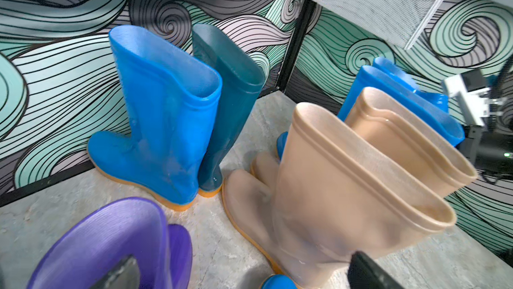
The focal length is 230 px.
**If this photo were flipped vertically, which side of the purple rain boot at [127, 228] would the beige boot at [339, 201] appear on, right or left?**
right

**After rotating the image a quarter turn to the left, would the beige boot at [339, 201] sit above or below the purple rain boot at [127, 228]?**
above

**Does the beige boot at [339, 201] fail to be nearer the lens than the purple rain boot at [127, 228]?**
yes

**Printing this photo line by line beginning at the top, would the orange-soled blue boot at [170, 85] start printing later than the beige boot at [339, 201]?**
no

**Gripper shoves the orange-soled blue boot at [170, 85] sideways, camera view: which way does it go, right or left?**
left

**If the lens is focused on the purple rain boot at [127, 228], should I tell the photographer to turn the focus farther or nearer to sharpen the orange-soled blue boot at [170, 85]?**
farther

